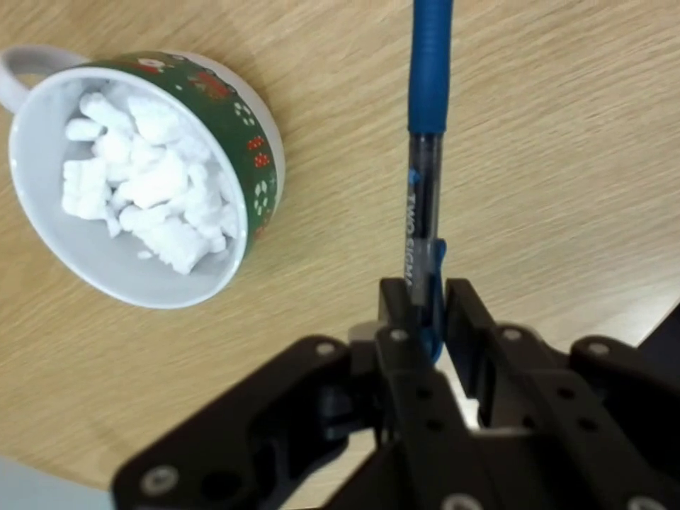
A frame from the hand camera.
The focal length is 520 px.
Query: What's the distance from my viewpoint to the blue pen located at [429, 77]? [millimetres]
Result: roughly 137 mm
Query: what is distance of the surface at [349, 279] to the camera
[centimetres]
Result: roughly 34.3 cm
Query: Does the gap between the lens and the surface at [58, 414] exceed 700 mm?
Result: no
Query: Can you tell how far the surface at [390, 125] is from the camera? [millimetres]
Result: roughly 286 mm
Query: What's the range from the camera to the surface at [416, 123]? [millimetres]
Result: roughly 141 mm
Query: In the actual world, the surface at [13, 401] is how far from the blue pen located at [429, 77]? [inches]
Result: roughly 21.9 in
